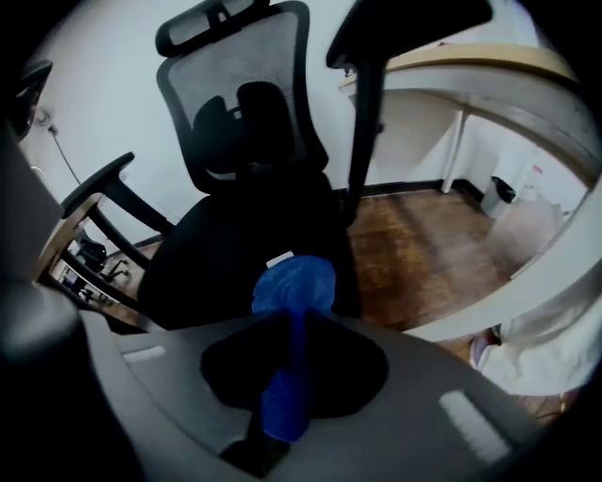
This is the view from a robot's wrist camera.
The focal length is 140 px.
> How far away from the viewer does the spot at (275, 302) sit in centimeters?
11.0 cm.
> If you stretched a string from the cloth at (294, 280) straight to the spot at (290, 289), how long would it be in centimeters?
0.9 cm.
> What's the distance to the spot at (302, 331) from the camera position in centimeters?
9.7 cm.
